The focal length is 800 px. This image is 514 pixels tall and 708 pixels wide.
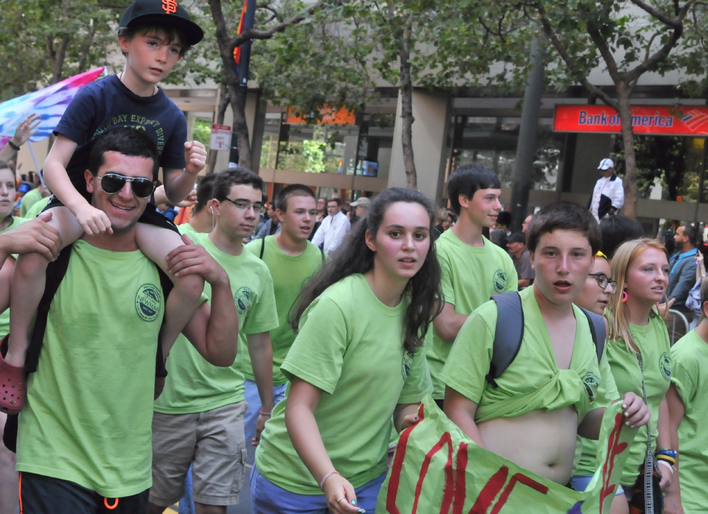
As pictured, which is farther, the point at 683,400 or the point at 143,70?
the point at 683,400

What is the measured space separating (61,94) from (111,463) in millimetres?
9836

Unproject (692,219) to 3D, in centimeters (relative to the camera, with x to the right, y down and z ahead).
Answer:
(698, -78, 1653)

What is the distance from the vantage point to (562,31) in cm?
1228

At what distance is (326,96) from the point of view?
18500mm

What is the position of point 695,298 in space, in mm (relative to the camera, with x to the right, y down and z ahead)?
(4322, 523, 10141)

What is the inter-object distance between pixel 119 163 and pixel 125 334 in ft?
2.10

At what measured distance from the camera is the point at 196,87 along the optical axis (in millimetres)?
26859

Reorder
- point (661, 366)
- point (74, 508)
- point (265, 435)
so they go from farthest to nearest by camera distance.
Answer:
1. point (661, 366)
2. point (265, 435)
3. point (74, 508)

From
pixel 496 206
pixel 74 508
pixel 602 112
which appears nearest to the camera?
pixel 74 508

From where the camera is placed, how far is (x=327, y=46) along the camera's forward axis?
49.2 feet

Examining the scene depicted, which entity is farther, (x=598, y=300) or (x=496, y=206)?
(x=496, y=206)

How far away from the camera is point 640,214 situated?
17.3 metres

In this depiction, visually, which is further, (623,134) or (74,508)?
(623,134)

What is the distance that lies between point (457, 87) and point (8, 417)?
54.3 feet

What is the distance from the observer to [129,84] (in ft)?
11.3

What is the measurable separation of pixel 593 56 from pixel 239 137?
20.6 ft

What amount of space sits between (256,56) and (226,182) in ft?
56.5

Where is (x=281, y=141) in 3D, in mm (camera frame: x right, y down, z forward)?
(-2306, -3661, 25375)

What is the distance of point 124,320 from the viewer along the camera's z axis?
296cm

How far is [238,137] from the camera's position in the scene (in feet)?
48.1

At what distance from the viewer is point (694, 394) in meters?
4.37

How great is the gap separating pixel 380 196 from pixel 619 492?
179 cm
